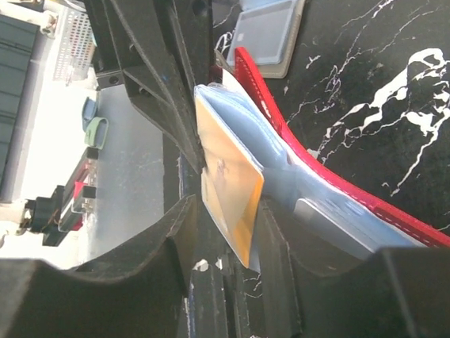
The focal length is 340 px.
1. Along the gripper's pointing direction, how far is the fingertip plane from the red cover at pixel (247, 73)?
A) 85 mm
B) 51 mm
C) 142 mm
B
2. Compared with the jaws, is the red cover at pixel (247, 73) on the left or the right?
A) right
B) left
A
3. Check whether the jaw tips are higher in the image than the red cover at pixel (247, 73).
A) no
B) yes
A
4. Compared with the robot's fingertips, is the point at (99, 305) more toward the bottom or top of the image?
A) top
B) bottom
B
